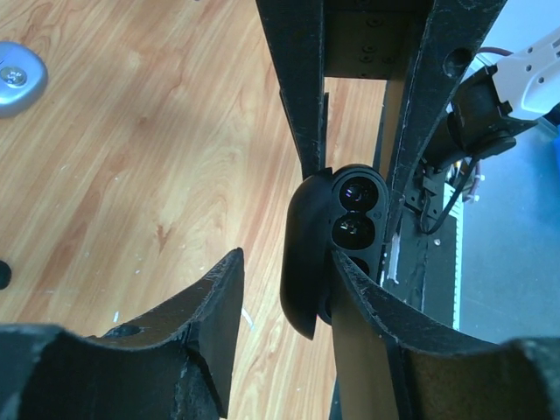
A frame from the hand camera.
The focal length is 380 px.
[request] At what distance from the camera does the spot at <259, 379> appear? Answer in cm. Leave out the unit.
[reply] 33.1
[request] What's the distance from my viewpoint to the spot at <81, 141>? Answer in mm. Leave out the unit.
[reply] 325
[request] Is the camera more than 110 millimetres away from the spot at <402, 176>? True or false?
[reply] True
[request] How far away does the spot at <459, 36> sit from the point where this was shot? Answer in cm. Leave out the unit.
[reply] 11.2
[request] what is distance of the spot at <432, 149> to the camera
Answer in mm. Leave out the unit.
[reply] 495
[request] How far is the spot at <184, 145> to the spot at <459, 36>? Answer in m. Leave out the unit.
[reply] 0.295
